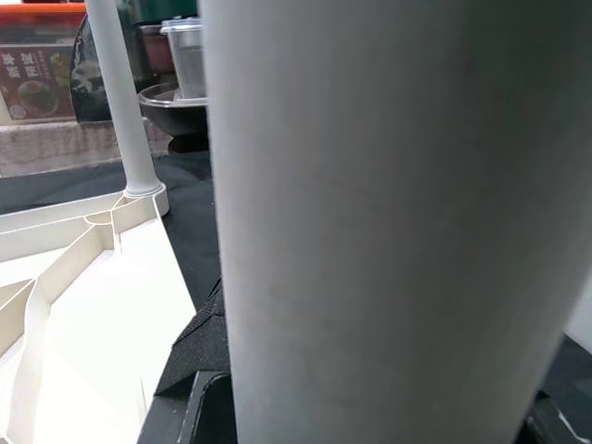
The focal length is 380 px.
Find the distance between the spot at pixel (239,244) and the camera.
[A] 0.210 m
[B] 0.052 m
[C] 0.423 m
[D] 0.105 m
B
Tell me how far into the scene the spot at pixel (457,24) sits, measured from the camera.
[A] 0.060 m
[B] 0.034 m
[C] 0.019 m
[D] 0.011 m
B
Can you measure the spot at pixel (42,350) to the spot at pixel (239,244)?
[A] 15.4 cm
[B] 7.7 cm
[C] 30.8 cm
C
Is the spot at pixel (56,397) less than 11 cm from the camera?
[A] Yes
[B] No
B
